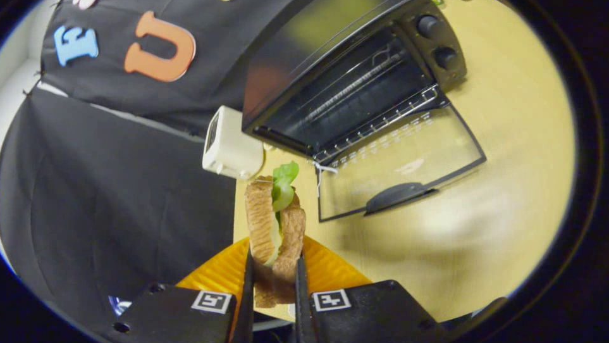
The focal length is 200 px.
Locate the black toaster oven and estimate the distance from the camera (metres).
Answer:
(351, 62), 0.212 metres

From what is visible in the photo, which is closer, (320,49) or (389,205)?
(320,49)

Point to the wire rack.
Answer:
(382, 123)

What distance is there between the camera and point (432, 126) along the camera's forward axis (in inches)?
10.47

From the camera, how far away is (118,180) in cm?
58.8

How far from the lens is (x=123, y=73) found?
1.528 ft

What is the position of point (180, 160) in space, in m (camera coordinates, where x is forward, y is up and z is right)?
(0.831, 0.051, -0.579)

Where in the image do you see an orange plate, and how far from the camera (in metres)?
[332,271], 0.096 metres

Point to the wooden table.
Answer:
(510, 135)

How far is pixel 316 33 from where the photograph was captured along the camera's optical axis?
0.215 meters

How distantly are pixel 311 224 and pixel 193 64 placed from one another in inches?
27.54

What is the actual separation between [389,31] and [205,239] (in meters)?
1.015

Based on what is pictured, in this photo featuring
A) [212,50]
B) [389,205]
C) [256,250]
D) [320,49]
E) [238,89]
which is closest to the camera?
[256,250]

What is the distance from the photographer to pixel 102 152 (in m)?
0.542

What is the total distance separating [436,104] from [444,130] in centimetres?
4.7

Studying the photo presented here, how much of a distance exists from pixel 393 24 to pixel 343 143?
235 mm

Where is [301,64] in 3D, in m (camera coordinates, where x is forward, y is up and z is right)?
(0.219, 0.151, 0.001)

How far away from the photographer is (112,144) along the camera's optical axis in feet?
1.930

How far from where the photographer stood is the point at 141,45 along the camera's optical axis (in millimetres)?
401

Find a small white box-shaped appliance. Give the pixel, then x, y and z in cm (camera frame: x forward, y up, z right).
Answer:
(231,144), at (50.8, 8.0, -19.0)

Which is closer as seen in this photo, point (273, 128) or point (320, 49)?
point (320, 49)

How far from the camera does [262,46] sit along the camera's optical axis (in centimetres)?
54.1
